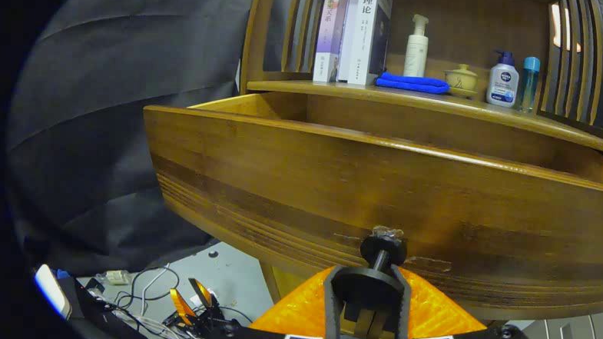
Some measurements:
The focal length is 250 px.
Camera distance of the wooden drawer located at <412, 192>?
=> 12 cm
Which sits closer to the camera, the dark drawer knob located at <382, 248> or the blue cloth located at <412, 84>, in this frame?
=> the dark drawer knob
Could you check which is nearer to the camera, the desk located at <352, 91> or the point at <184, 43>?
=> the desk located at <352, 91>
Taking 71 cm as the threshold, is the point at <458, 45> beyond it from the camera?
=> no
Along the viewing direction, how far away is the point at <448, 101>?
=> 25 cm
